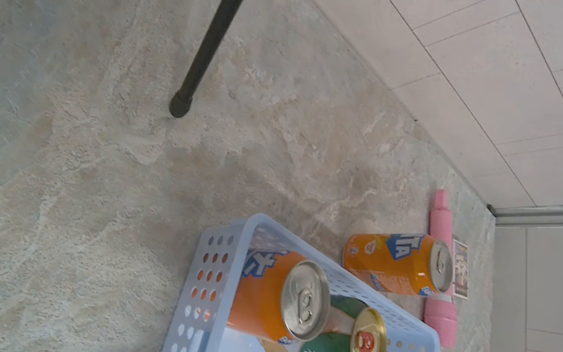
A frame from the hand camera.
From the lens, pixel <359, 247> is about 51 cm away.
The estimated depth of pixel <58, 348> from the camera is 28 cm.
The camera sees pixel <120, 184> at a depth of 32 cm.
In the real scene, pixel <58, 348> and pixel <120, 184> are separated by 12 cm, point to point.
